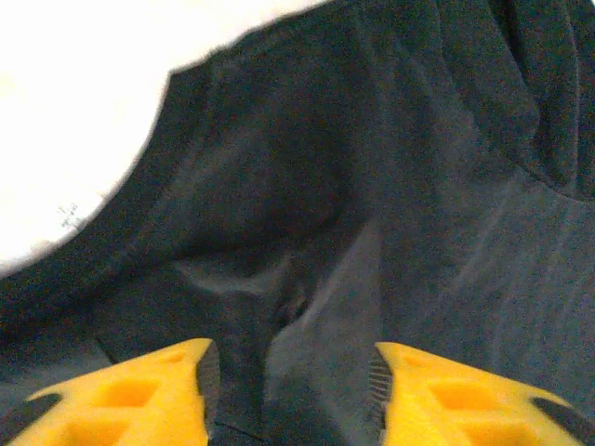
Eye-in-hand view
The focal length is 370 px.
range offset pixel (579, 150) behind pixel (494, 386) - 19.6 centimetres.
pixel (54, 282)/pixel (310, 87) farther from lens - Pixel (310, 87).
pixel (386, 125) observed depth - 21.4 centimetres.
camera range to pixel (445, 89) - 22.7 centimetres.
